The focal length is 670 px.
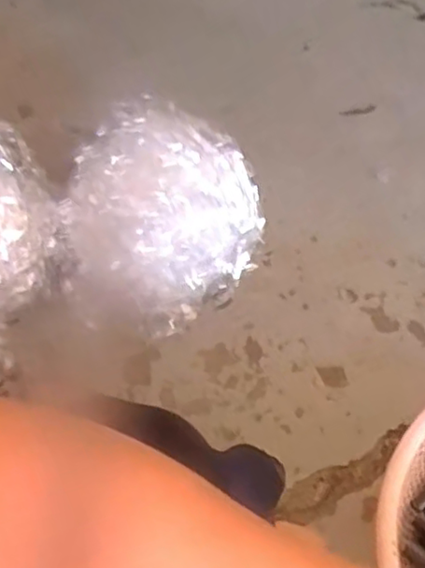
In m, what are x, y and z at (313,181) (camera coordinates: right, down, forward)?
(0.148, -0.147, 0.998)

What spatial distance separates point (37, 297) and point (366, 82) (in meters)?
0.61

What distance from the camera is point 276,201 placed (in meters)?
0.97

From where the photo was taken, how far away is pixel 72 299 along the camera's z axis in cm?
83.0

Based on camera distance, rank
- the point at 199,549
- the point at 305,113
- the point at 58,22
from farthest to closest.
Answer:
the point at 58,22 > the point at 305,113 > the point at 199,549

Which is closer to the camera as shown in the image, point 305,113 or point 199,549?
point 199,549

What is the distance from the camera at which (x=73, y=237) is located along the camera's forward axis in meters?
0.77

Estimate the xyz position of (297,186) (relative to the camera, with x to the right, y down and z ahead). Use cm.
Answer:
(12.4, -13.7, 99.1)

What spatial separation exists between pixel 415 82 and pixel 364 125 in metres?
0.12

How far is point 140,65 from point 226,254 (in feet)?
2.18

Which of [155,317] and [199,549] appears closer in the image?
[199,549]

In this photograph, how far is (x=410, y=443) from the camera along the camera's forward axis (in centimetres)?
68.7

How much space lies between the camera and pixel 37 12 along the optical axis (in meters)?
1.29

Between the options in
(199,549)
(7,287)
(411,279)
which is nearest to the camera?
(199,549)

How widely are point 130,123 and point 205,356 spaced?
29.8 centimetres

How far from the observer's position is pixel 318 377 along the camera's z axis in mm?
836

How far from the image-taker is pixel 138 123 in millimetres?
785

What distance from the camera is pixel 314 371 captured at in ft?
2.76

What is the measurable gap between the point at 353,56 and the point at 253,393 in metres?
0.57

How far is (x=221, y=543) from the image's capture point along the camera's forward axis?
235 millimetres

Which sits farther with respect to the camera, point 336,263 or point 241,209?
point 336,263

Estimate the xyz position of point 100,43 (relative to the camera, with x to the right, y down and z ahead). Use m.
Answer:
(-0.204, -0.434, 1.302)

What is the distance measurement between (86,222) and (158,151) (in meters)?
0.11
